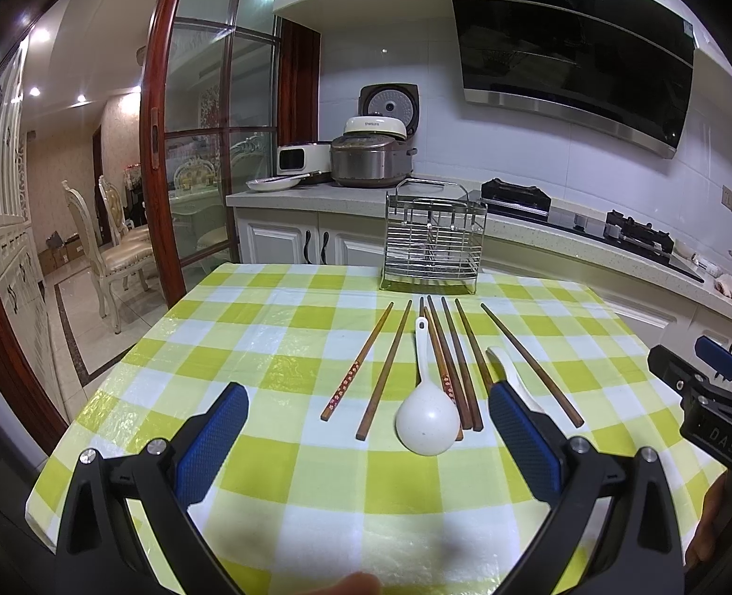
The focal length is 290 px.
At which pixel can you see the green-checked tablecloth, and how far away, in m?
(284, 332), 0.362 m

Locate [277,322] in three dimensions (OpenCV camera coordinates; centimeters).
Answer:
(-12.1, 3.4, 38.4)

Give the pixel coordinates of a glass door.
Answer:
[199, 157]

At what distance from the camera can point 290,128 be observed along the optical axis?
124.3 cm

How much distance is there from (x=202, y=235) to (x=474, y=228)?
1.063m

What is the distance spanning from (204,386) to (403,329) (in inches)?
9.96

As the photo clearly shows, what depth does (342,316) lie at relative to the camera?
15.76 inches

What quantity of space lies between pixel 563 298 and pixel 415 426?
17.18 inches

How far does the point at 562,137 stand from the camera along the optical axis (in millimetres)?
810

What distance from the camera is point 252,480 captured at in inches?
7.12

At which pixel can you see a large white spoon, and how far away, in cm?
(426, 419), 21.9 cm

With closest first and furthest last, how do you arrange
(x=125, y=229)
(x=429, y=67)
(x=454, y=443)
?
1. (x=454, y=443)
2. (x=429, y=67)
3. (x=125, y=229)

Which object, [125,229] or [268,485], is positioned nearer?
[268,485]

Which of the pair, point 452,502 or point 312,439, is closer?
point 452,502

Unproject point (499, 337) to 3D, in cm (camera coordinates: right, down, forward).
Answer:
(17.9, 5.3, 35.8)

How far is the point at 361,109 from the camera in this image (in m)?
1.078

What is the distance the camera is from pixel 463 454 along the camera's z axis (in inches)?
8.19

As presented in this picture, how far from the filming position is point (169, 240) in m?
0.858

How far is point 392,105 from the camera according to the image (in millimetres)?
1018

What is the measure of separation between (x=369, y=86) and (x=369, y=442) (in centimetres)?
127.6

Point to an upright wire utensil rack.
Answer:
[433, 238]
